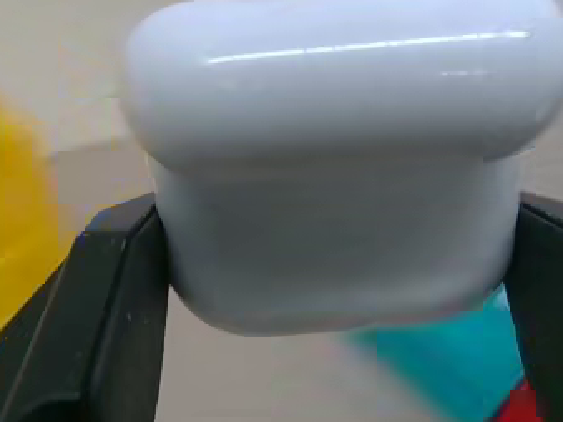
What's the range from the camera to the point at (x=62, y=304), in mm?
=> around 69 mm
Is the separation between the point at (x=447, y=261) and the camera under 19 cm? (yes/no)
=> yes
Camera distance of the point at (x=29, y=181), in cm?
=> around 21.3 cm
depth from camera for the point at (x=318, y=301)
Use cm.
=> around 9.2 cm
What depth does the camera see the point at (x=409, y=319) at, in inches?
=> around 3.7 in
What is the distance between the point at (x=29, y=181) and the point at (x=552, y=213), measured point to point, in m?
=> around 0.174 m
